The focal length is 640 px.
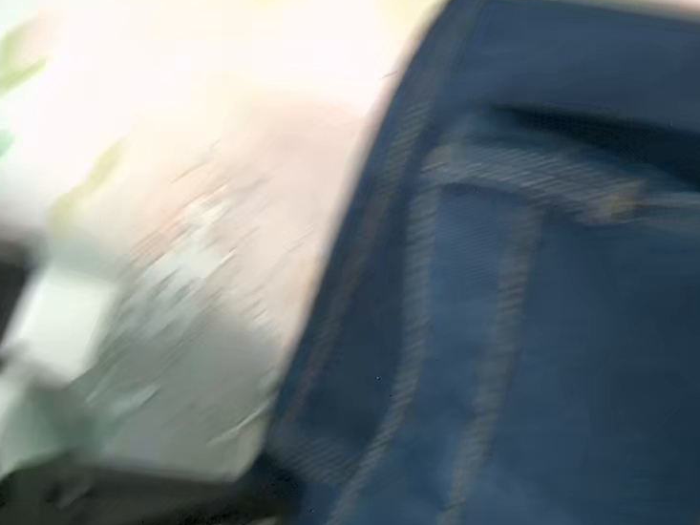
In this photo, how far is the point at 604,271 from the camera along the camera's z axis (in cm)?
16.9

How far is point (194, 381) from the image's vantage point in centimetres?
32.8

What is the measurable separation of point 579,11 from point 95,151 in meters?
0.302

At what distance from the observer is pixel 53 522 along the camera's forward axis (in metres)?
0.193

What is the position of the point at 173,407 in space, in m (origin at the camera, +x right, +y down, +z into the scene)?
(-0.077, 0.060, 0.331)

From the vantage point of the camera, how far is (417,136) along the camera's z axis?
23.1cm

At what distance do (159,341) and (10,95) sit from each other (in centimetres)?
23.6

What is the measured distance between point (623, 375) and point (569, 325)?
1.8 centimetres

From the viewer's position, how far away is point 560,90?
221 mm

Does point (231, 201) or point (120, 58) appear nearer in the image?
point (231, 201)

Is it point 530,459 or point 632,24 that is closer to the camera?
point 530,459

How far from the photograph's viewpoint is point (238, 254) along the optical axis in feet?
1.097

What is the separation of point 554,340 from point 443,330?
3.6 cm

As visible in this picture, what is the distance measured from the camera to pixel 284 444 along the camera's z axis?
24.5 cm

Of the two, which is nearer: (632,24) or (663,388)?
(663,388)

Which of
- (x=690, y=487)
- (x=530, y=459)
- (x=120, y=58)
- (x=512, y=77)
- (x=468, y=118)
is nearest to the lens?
(x=690, y=487)

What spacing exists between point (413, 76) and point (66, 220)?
25.2 centimetres

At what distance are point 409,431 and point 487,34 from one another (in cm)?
13.6

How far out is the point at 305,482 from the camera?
234 mm

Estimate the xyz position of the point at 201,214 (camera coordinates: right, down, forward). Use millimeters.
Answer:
(-73, -25, 354)

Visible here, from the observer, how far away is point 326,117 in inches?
12.94

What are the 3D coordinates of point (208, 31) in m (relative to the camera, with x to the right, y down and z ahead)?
(-0.081, -0.130, 0.392)

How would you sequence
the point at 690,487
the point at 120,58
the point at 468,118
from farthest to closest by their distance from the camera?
the point at 120,58 → the point at 468,118 → the point at 690,487
